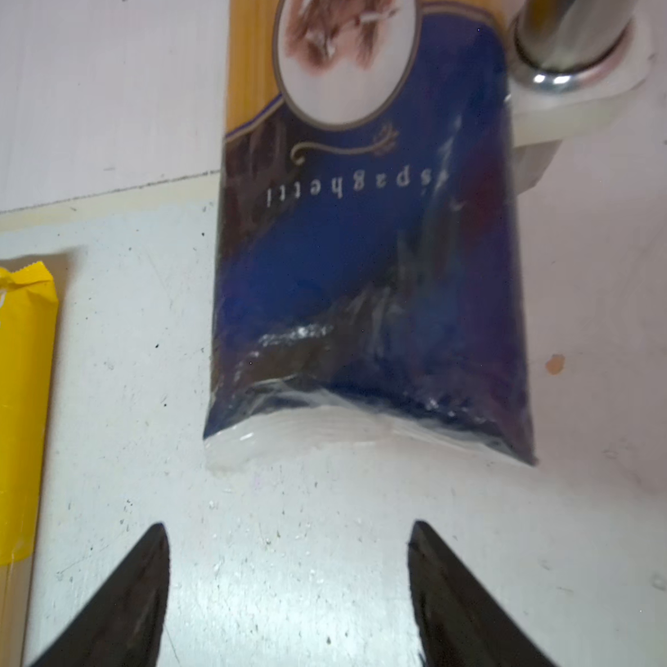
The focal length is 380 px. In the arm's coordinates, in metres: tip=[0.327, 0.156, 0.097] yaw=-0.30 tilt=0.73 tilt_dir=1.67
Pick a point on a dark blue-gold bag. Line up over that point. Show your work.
Dark blue-gold bag: at (366, 255)
Spot straight below the gripper: (339, 481)
Gap right in the picture ~ 0.025 m
Gap up in the picture ~ 0.065 m
Picture right, in the arm's axes = (cos(yaw), sin(yaw)) = (cos(-0.30), sin(-0.30)) = (0.955, -0.296)
Picture up, in the arm's axes = (-sin(yaw), cos(yaw)) = (0.296, 0.955)
Move = gap right * picture right + gap up * picture up = 0.025 * (0.955, -0.296) + 0.065 * (0.296, 0.955) = (0.043, 0.055) m
Goal = tip + move = (0.327, 0.156) + (0.043, 0.055) = (0.370, 0.211) m
Distance to move = sqrt(0.043**2 + 0.055**2) = 0.070 m
Already lined up (within 0.02 m)? 0.070 >= 0.02, so no
